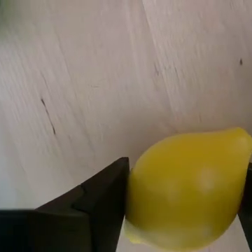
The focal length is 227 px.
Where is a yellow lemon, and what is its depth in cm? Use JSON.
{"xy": [187, 185], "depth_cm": 7.3}
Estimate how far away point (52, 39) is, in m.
0.11
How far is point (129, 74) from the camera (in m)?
0.10
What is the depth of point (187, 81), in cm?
9.8
